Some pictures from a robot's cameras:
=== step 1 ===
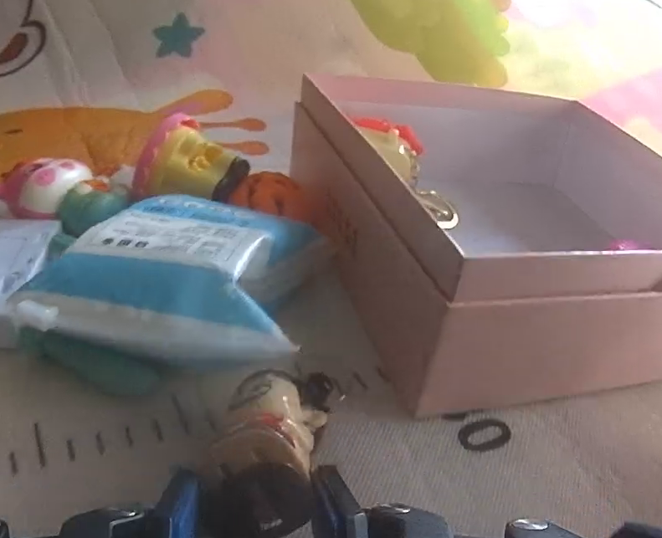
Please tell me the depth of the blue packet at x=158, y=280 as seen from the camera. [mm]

Approximately 190 millimetres

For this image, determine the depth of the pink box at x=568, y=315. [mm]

Approximately 215 millimetres

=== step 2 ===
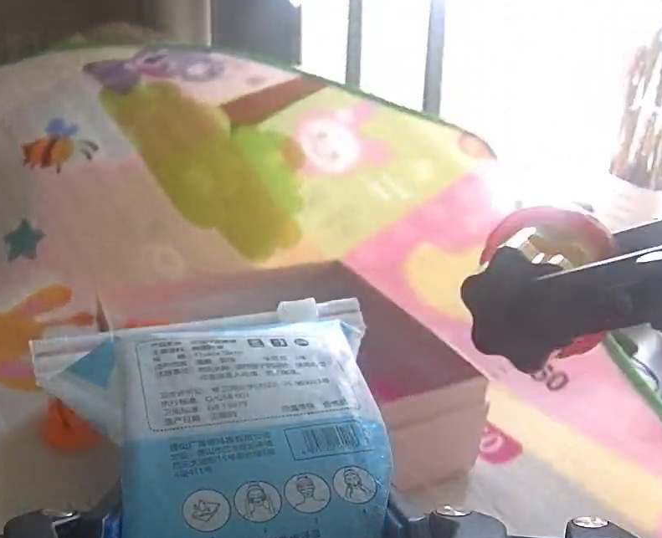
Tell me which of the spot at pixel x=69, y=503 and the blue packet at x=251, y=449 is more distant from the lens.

The spot at pixel x=69, y=503

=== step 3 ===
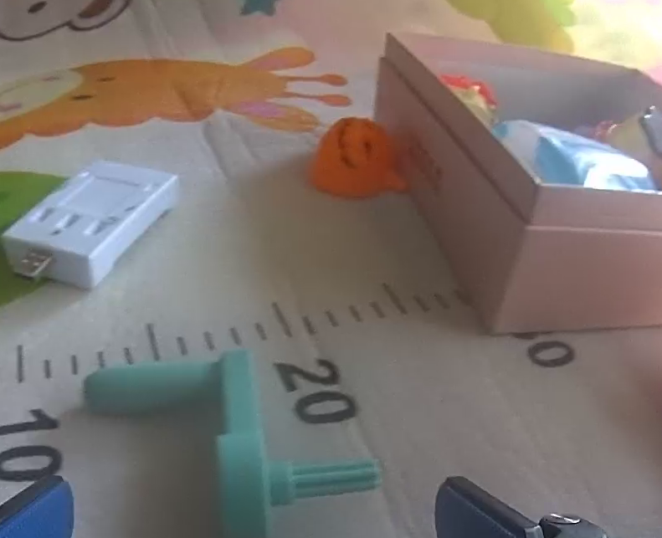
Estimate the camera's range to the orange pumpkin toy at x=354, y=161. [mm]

Approximately 323 millimetres

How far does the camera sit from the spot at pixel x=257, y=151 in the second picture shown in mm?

Approximately 671 millimetres

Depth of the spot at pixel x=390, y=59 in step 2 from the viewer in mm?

Approximately 3273 millimetres

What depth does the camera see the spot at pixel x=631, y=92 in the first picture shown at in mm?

Approximately 520 millimetres

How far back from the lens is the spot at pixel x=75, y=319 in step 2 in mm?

Approximately 535 millimetres

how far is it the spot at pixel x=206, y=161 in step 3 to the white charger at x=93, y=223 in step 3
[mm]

Approximately 105 millimetres

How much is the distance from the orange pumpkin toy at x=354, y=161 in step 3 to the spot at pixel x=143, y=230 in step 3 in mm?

Approximately 114 millimetres

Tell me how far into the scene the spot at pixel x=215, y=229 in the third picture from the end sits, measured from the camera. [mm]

Approximately 221 millimetres

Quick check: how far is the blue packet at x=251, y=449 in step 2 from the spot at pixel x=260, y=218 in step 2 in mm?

Approximately 531 millimetres

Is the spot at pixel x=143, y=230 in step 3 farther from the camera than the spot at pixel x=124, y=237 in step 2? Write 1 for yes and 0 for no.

0

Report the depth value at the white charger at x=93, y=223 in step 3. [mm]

Approximately 254 millimetres

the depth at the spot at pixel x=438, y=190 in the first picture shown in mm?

Approximately 390 millimetres

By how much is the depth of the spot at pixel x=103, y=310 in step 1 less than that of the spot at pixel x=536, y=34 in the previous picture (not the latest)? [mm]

2041 millimetres

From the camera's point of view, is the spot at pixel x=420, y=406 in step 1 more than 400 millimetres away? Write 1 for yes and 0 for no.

0

